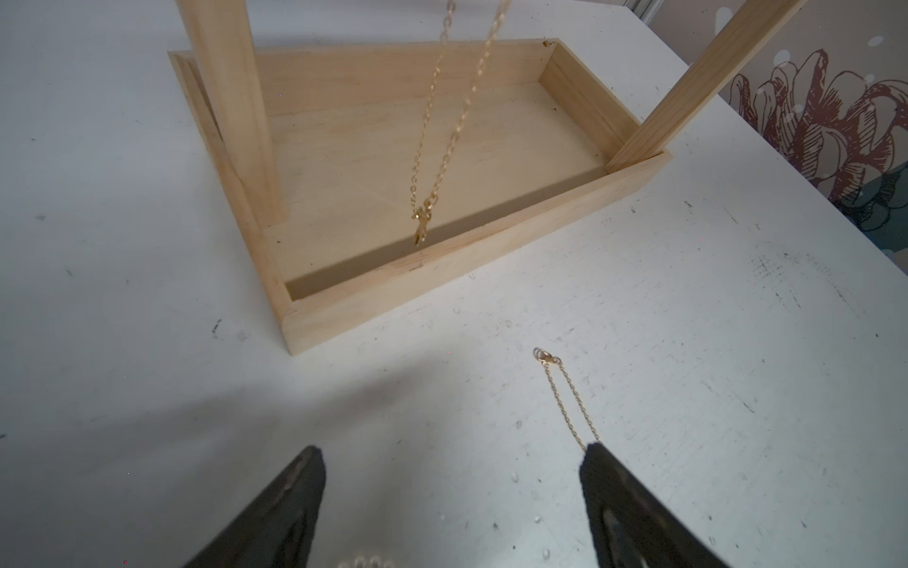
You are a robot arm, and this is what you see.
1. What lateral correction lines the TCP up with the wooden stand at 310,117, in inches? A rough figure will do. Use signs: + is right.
-4
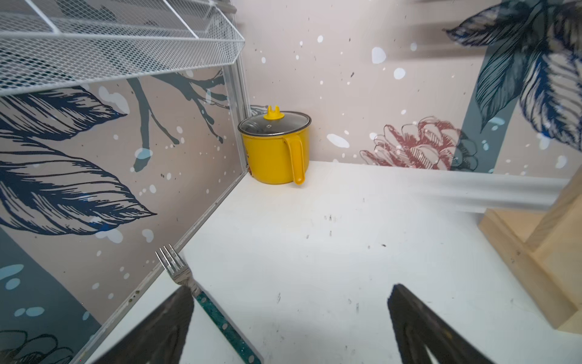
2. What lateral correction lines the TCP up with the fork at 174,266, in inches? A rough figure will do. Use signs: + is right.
-7
